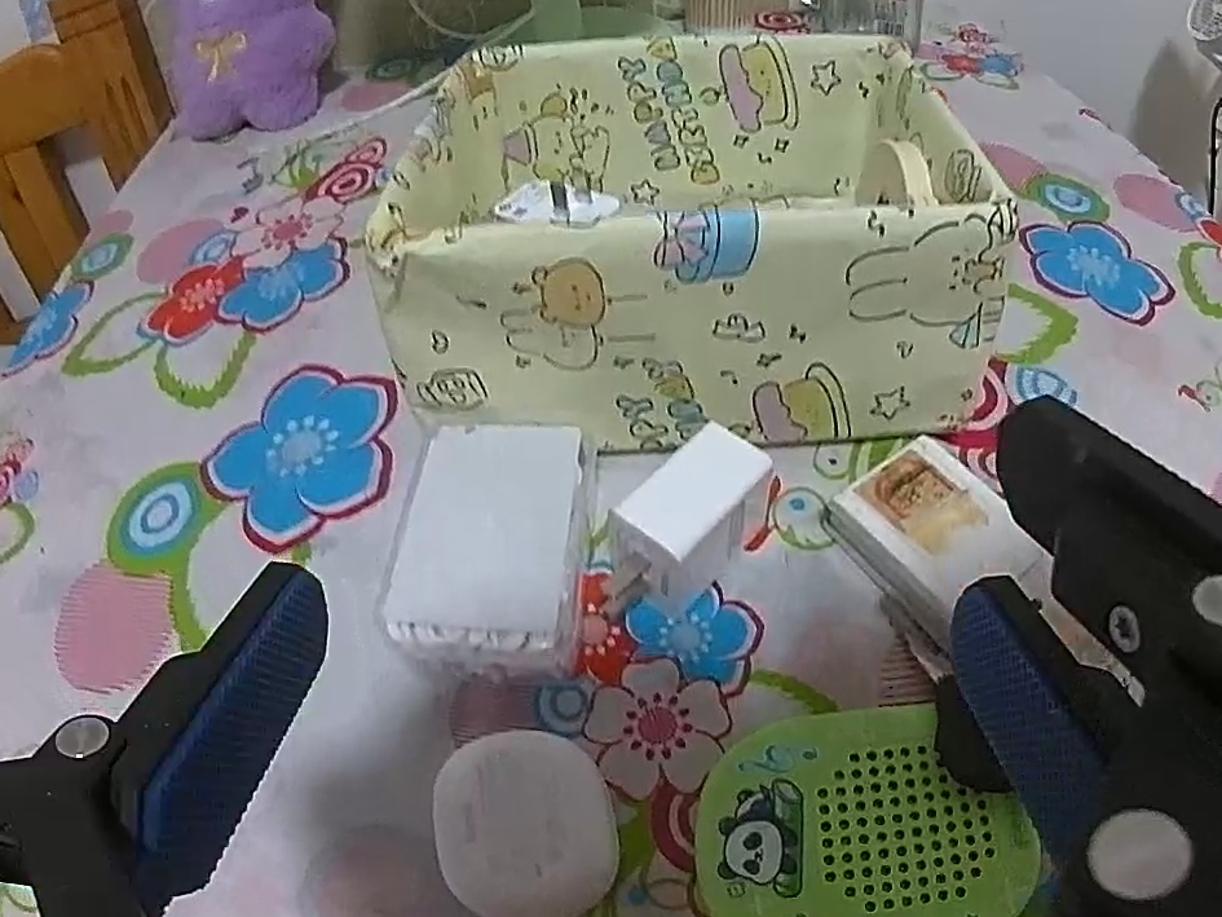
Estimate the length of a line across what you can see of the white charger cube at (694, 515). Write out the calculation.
True size: about 5.4 cm
Endpoints: (628, 578), (763, 451)
Size in the image = sqrt((763 - 628)^2 + (578 - 451)^2) = 185 px
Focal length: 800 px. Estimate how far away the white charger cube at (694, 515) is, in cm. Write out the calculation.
Distance from the camera = focal length * true size / size in the image = 800 * 5.4 / 185 = 23.4 cm
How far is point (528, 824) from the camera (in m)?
0.170
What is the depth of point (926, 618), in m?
0.214
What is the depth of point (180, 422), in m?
0.312
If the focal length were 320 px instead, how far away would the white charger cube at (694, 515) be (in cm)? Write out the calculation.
Distance from the camera = focal length * true size / size in the image = 320 * 5.4 / 185 = 9.3 cm
